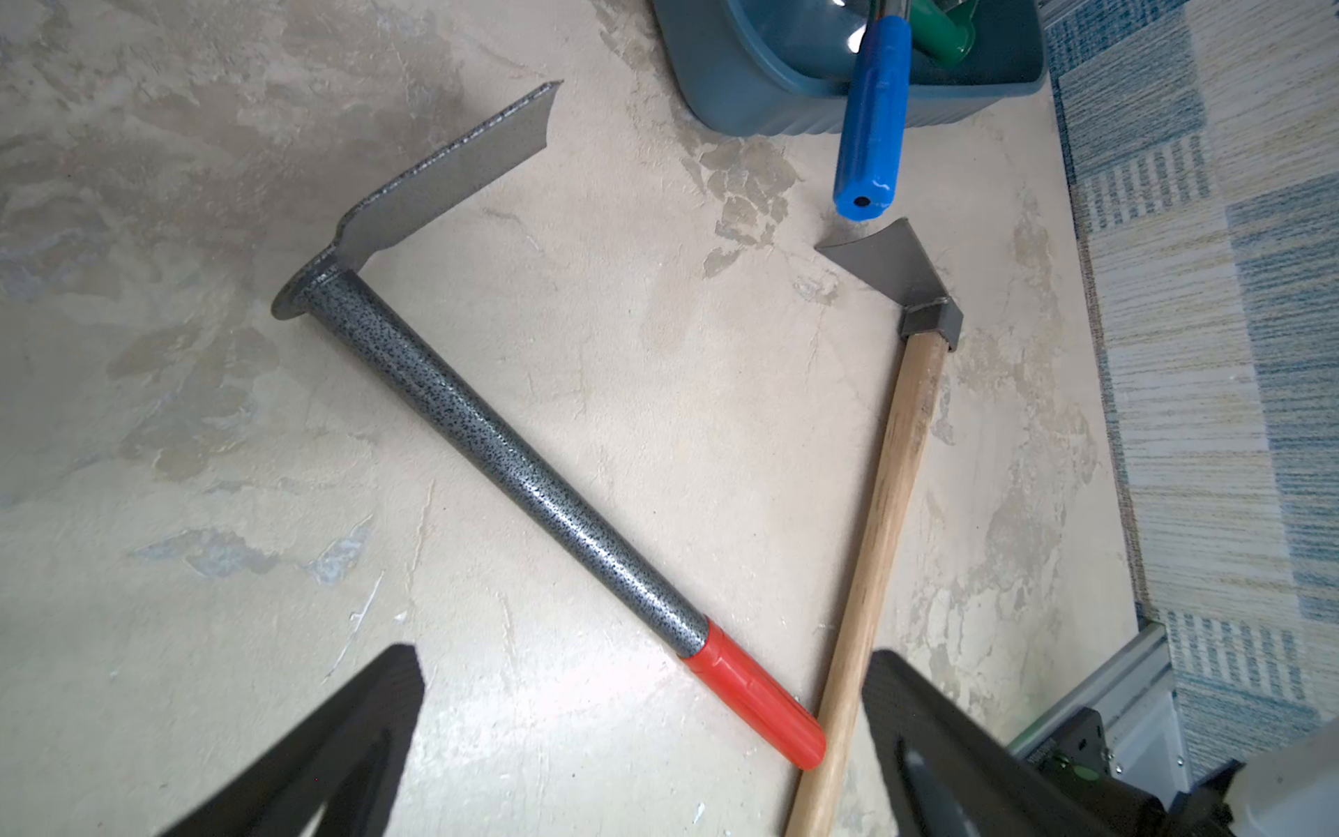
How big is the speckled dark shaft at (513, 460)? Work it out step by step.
Real size ≈ 22.2 cm
Edges: (307, 272), (707, 637)
Size in pixels = sqrt((707 - 307)^2 + (637 - 272)^2) = 542 px
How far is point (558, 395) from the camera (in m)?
0.234
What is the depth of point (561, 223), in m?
0.243
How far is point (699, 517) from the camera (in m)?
0.265
